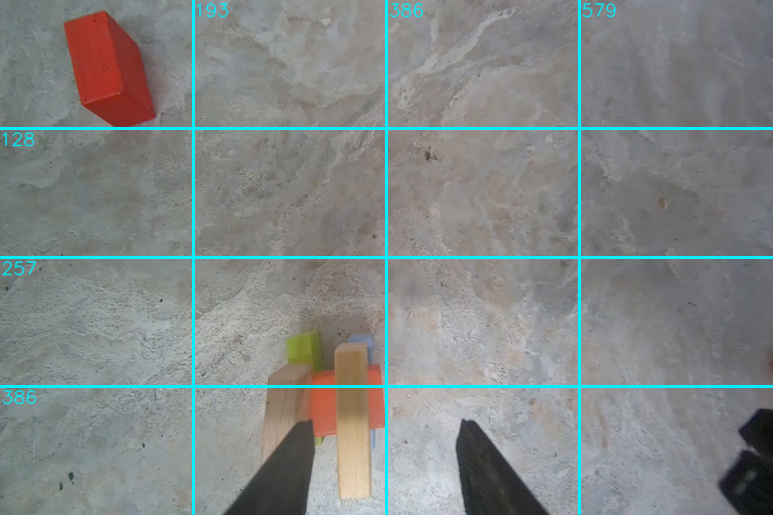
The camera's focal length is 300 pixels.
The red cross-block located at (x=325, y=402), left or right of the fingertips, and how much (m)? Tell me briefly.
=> From here, 0.032 m left.
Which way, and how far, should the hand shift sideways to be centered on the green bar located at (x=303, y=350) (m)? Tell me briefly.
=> Looks like 0.048 m left.
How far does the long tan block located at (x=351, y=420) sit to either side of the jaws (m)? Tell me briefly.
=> 0.014 m left, more or less.
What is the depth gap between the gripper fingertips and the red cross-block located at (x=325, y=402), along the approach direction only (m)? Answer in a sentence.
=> The red cross-block located at (x=325, y=402) is 0.054 m ahead.
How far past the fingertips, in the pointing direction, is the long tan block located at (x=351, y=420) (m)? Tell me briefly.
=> Approx. 0.030 m.
